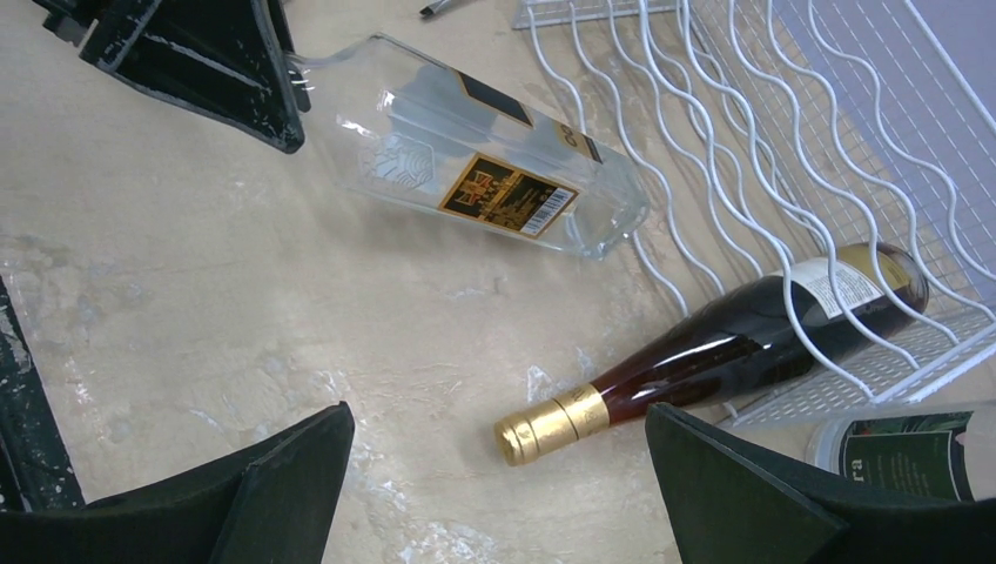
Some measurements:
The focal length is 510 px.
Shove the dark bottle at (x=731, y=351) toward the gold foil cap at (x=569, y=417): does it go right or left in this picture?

Left.

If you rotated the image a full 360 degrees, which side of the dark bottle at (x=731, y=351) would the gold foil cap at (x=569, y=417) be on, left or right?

Left.

